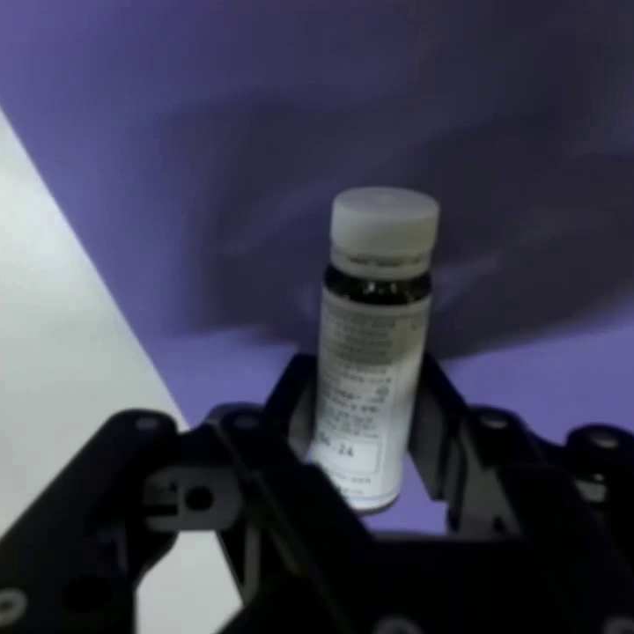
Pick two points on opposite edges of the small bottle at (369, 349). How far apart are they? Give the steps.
Physical span ≈ 2.4 cm
Edge pixels: (317, 344), (423, 355)
Apparent span = √((423 - 317)² + (355 - 344)²) = 107 px
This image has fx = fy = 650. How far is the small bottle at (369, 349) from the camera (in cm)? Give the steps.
Distance from the camera = focal length · physical span / apparent span = 650 · 2.4 / 107 = 14.6 cm
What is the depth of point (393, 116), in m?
0.136
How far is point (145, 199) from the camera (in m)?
0.148
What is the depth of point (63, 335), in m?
0.172
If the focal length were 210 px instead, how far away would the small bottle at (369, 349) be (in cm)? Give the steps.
Distance from the camera = focal length · physical span / apparent span = 210 · 2.4 / 107 = 4.7 cm
